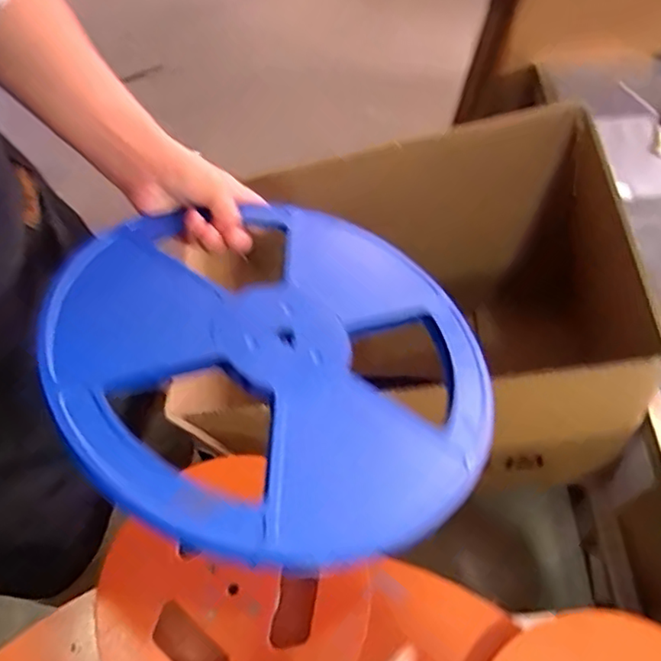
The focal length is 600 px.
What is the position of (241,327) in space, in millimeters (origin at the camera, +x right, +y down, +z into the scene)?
(-65, -2, 442)

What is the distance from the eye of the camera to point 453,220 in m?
1.067

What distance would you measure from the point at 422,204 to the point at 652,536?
2.179 ft

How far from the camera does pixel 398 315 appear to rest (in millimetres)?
520

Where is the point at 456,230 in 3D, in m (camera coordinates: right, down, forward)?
(0.224, -0.178, 1.068)

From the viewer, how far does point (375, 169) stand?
3.746 feet

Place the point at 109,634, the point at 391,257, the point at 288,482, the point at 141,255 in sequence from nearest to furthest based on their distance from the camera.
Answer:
the point at 288,482
the point at 141,255
the point at 391,257
the point at 109,634

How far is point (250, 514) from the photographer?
0.352 m

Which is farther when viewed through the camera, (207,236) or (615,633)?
(615,633)

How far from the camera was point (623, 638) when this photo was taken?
0.571 meters

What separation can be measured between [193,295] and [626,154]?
878 millimetres

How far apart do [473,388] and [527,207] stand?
0.561 meters

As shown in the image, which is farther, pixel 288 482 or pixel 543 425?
pixel 543 425

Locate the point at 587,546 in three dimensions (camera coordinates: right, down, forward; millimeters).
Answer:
(440, 371, 1032)

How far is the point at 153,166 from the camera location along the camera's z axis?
483mm

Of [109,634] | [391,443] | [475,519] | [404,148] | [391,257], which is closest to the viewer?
[391,443]

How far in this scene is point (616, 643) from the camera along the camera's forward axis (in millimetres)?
573

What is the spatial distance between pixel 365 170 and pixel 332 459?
0.854 meters

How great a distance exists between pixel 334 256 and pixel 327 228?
0.030 metres

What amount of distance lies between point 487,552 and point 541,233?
649mm

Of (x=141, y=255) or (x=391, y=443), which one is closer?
(x=391, y=443)

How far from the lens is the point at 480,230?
1.033 meters

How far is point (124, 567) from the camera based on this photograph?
628 millimetres
